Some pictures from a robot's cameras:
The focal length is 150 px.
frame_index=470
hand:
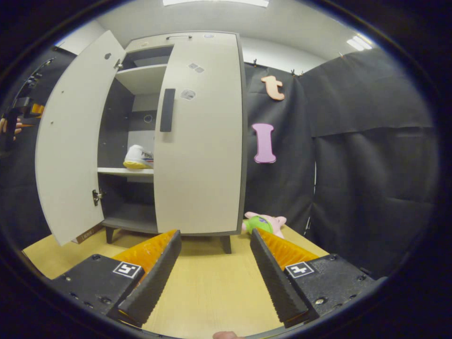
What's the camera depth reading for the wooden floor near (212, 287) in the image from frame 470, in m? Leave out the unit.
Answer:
0.264
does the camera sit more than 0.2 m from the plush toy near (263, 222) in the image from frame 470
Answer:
Yes
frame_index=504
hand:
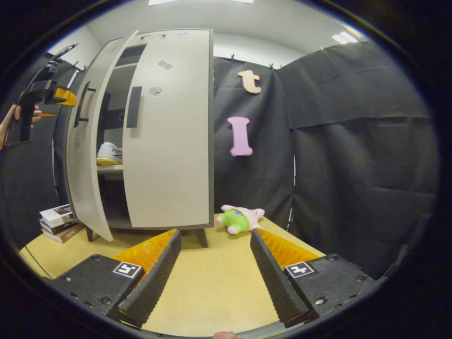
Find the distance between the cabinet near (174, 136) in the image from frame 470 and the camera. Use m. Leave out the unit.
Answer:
0.340
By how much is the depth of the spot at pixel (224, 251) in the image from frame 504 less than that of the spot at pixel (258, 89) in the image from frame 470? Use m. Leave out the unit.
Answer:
0.408
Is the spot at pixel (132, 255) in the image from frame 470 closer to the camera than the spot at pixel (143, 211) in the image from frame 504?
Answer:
Yes
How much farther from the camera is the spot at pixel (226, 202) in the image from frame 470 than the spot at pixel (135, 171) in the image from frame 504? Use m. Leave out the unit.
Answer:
0.064
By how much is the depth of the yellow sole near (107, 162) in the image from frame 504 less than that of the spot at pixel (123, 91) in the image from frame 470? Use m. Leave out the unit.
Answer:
0.108
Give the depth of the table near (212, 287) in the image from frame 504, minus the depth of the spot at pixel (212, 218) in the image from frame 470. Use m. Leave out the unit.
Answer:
-0.131
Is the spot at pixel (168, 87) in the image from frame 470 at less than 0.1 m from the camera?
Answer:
No
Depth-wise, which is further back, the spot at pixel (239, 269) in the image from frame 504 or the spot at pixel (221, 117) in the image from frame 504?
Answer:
spot at pixel (221, 117) in the image from frame 504
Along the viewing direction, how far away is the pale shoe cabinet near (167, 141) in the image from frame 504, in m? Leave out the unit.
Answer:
0.343
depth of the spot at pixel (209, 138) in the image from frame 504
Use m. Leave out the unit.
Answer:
0.380
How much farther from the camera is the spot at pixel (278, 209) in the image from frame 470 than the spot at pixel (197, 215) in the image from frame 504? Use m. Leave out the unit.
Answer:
0.500
